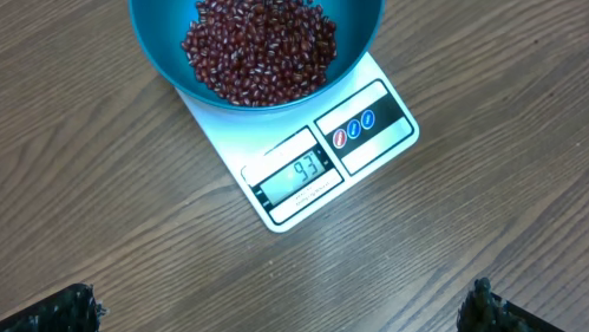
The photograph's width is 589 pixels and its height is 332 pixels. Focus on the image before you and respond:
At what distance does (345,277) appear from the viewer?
1.051ft

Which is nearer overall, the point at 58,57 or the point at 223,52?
the point at 223,52

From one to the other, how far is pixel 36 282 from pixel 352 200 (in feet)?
0.913

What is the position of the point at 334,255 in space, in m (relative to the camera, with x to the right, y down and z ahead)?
(0.033, 0.076, 0.323)

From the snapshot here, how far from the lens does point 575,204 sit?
13.08 inches

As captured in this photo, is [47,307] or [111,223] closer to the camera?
[47,307]

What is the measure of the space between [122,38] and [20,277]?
227 mm

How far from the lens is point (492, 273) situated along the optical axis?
0.323 m

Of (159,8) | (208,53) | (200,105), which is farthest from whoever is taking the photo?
(200,105)

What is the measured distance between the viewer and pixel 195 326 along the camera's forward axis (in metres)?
0.313

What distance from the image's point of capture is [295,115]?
1.041ft

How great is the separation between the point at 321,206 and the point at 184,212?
117 millimetres

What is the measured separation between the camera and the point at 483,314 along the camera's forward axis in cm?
9.0

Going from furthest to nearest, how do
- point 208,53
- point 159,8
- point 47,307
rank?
point 208,53, point 159,8, point 47,307

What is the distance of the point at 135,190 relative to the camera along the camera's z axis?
329 mm

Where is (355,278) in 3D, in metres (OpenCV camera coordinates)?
(0.051, 0.094, 0.320)

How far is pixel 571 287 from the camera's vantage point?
12.69 inches

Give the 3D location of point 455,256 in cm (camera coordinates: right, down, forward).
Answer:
(13.5, 7.7, 32.4)

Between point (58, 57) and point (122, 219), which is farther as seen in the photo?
point (58, 57)

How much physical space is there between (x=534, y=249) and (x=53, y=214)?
41.3 centimetres

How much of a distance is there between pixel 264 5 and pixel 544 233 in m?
0.302

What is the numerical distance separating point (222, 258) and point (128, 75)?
18.5 cm

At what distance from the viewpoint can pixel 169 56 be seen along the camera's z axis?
28.0 cm
